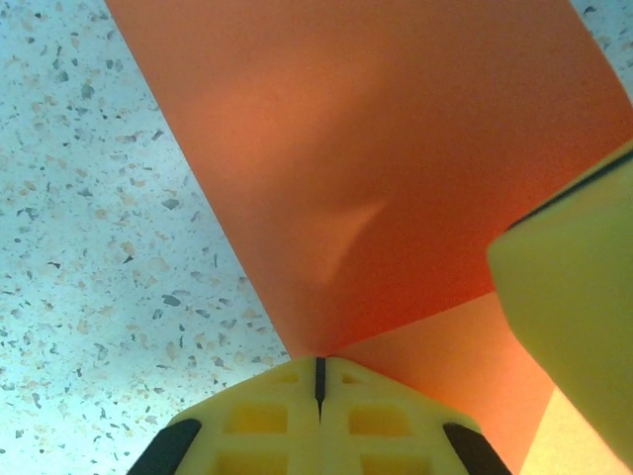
Q: In this picture, how far from the camera is the spot at (525,355), in cm? Number only.
A: 9.6
Q: Camera distance of the sheet seen at (396,148), in cm? Number only.
A: 9.1
Q: depth of the spot at (237,56)
Measure in cm. Number only.
A: 9.1
Q: Looking at this photo, what's the depth of the spot at (423,58), in cm? Number only.
A: 8.8
